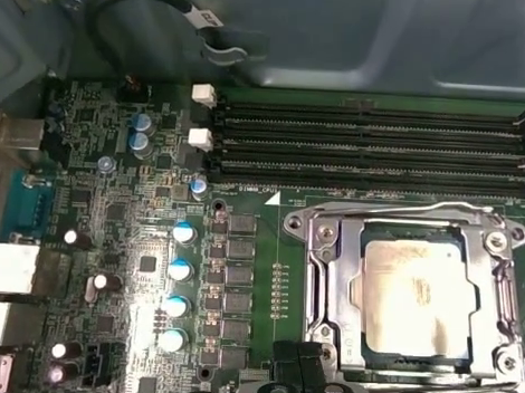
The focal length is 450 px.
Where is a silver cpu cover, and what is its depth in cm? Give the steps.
Pixel: (410, 304)
Endpoints: (306, 302), (515, 302)
Apparent size = 515 - 306 = 209 px
Physical size ≈ 8.2 cm
Distance from the camera = focal length · physical size / apparent size = 450 · 8.2 / 209 = 17.7 cm
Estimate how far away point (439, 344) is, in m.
0.165
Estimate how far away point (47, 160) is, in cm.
17.8
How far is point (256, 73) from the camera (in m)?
0.199
